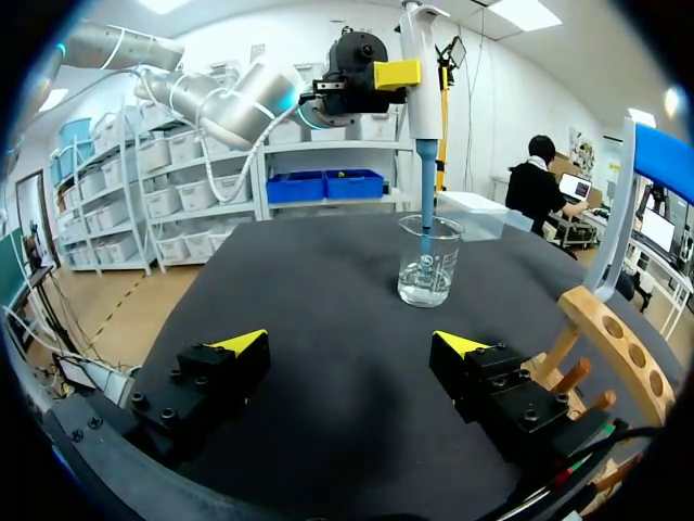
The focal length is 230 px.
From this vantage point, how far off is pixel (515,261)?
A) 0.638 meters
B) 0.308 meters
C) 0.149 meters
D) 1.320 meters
B

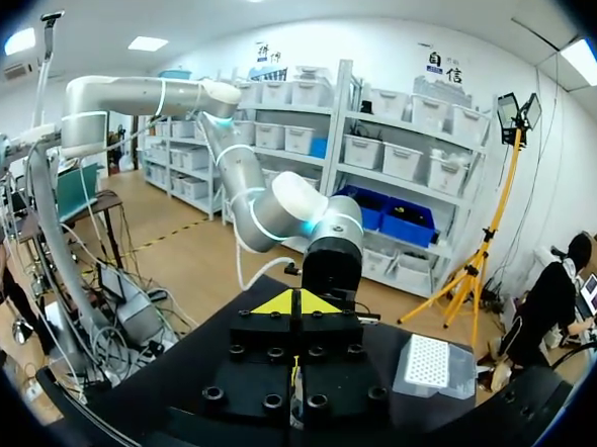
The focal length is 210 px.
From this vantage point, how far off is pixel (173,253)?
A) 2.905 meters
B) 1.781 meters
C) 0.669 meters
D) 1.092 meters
B

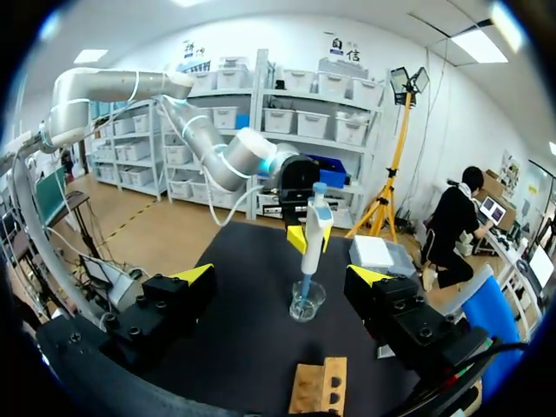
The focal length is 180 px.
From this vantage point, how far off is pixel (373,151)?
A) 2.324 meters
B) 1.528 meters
B

